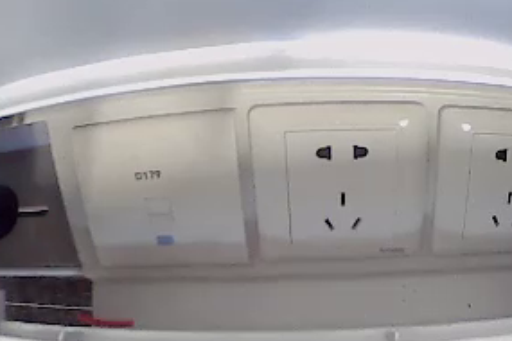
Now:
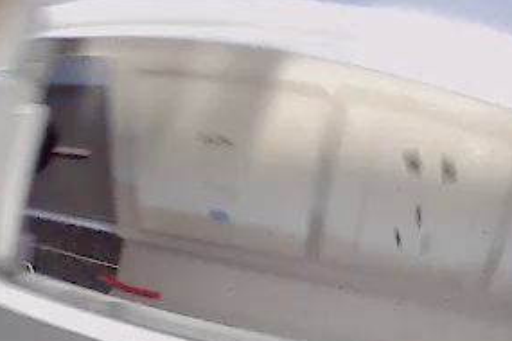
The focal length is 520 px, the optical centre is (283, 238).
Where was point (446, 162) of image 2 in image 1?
[357, 143]
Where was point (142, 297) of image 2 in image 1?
[119, 328]
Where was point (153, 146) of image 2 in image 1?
[95, 191]
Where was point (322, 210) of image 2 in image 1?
[255, 214]
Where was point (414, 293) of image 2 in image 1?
[360, 270]
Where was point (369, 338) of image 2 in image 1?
[329, 321]
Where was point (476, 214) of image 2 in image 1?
[399, 184]
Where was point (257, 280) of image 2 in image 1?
[215, 291]
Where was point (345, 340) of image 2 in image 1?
[308, 327]
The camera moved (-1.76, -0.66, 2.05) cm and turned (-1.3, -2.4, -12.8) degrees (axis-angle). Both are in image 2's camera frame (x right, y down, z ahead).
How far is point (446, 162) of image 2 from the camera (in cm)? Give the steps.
In image 1: (357, 143)
Lens distortion: too large to triangulate
Estimated depth: about 21.2 cm
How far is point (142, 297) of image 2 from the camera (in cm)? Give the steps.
In image 1: (119, 328)
Lens distortion: too large to triangulate
Estimated depth: about 28.4 cm
